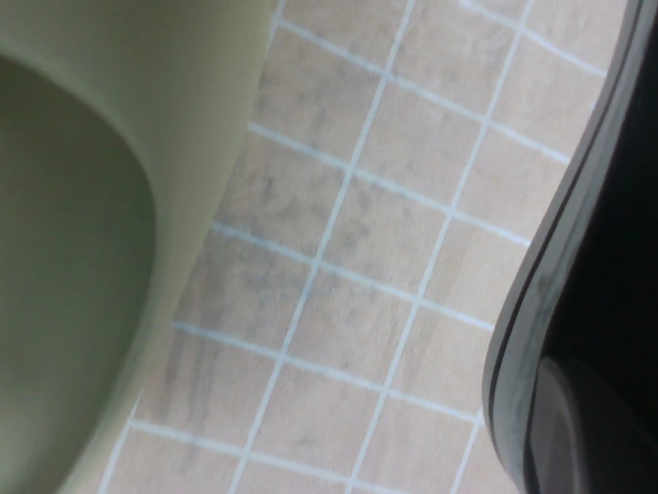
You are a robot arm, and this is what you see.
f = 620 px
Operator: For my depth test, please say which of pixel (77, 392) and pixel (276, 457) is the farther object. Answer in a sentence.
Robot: My answer is pixel (276, 457).
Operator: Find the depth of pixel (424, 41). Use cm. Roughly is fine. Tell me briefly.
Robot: 26 centimeters.
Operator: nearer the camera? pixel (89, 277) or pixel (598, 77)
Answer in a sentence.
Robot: Pixel (89, 277) sits closer.
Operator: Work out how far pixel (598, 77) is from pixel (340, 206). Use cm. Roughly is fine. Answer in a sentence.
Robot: That's roughly 14 centimeters.
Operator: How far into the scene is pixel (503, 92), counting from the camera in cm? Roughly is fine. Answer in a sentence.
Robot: It's roughly 27 centimeters from the lens.
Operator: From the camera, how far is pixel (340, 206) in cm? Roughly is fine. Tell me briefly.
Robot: Maybe 26 centimeters.
